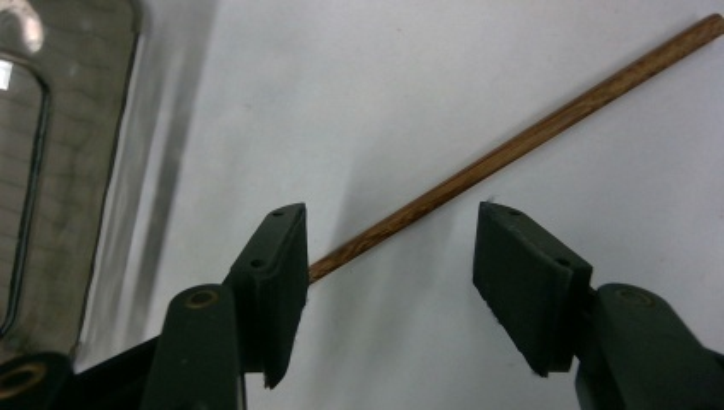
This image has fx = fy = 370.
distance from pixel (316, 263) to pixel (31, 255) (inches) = 3.5
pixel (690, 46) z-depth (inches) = 4.4
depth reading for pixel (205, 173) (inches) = 5.4
